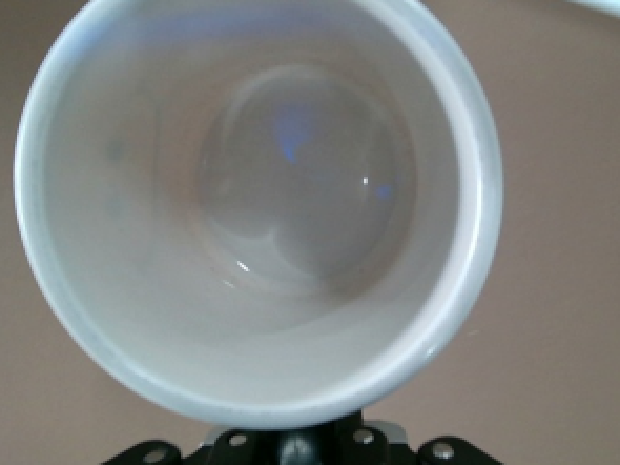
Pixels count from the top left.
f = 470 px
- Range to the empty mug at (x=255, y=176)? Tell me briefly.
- It's about 173 mm away.
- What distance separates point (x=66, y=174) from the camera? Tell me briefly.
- It's about 107 mm away.
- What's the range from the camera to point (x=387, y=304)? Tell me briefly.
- 120 mm.
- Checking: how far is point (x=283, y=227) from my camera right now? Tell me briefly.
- 175 mm or so.
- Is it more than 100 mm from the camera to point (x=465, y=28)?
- Yes.
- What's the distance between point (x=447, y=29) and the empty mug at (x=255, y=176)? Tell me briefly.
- Around 102 mm.
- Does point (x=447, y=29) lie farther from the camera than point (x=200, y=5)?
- Yes.
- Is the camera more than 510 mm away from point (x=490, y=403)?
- No.
